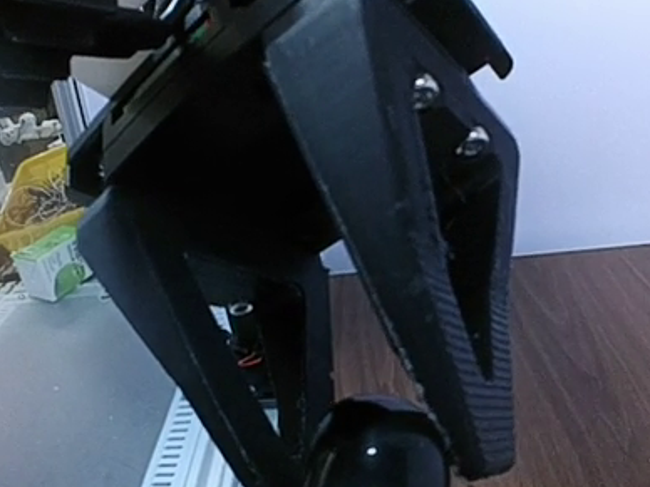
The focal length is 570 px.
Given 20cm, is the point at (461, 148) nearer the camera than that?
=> Yes
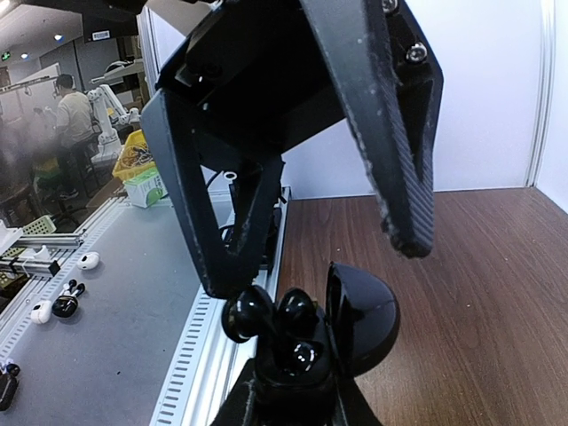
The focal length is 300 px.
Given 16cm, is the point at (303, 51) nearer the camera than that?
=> Yes
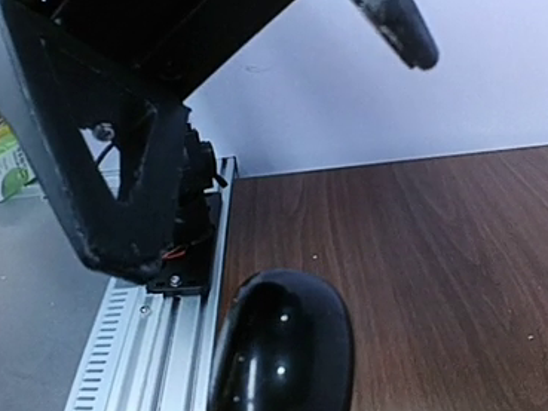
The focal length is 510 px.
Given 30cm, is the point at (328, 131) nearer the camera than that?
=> No
